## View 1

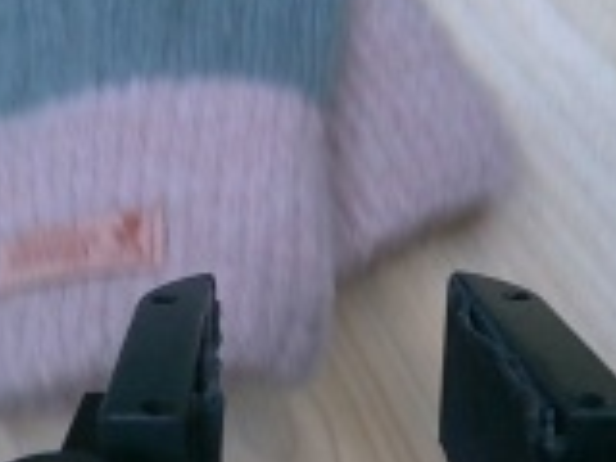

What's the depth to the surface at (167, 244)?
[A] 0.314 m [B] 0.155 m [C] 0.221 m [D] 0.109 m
B
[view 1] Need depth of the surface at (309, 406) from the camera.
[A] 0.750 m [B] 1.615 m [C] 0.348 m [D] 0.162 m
D
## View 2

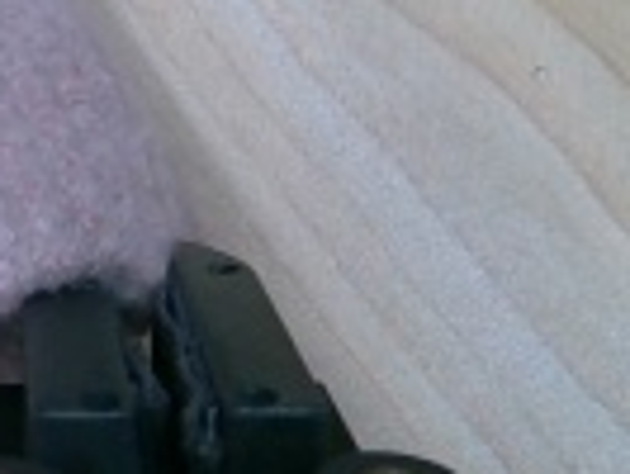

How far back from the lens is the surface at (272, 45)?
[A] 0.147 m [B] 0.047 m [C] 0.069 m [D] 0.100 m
A
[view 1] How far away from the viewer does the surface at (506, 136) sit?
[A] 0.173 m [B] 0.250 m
A
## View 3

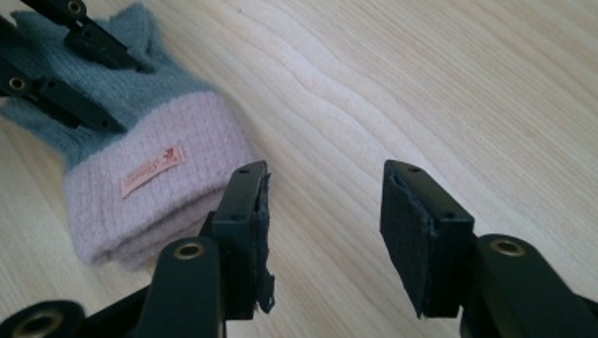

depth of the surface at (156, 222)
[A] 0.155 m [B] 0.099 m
A
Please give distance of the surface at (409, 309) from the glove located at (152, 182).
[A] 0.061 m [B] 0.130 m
B
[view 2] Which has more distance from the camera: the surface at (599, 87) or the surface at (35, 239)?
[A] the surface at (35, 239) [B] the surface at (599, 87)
B
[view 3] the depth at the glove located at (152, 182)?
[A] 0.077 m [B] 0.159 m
B
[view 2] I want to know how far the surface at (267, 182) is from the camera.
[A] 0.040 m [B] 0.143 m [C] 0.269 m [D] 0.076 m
B
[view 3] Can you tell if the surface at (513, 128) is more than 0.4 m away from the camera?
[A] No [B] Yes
A
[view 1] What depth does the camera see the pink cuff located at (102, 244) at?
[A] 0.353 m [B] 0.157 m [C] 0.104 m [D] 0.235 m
B
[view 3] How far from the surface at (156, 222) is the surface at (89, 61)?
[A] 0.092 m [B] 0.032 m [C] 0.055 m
A
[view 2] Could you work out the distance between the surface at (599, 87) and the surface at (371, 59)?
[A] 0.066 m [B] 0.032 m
B
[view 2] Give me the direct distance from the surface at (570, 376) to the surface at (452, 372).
0.016 m.
